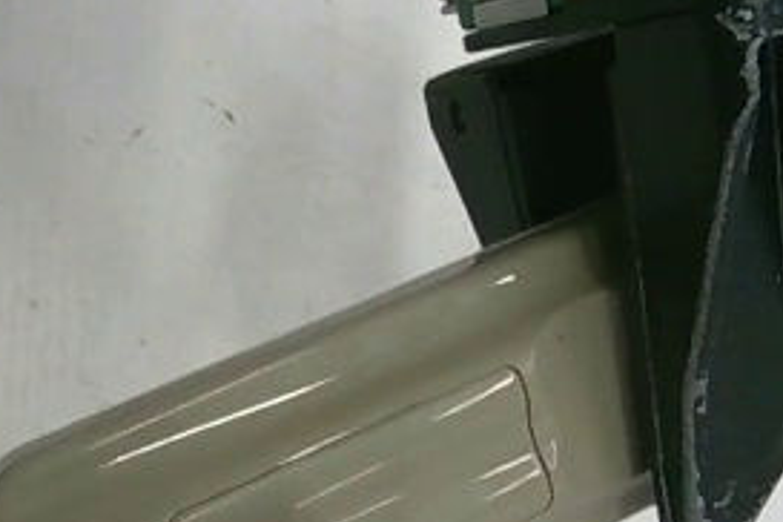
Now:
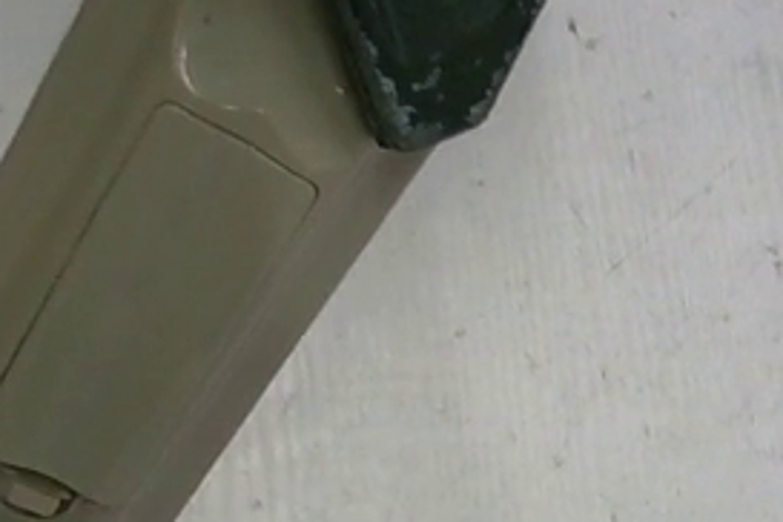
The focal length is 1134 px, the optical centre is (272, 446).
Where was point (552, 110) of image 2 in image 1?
hidden
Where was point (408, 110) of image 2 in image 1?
moved
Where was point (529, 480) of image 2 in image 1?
out of view
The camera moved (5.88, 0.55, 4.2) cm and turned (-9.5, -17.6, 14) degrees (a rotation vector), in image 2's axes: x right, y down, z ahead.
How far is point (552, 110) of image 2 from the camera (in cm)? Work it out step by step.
Match in image 1: hidden, so can't triangulate
Depth by eye ≈ 27.8 cm
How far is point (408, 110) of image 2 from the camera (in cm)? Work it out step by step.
Match in image 1: it moved, so can't triangulate
Depth by eye ≈ 13.2 cm
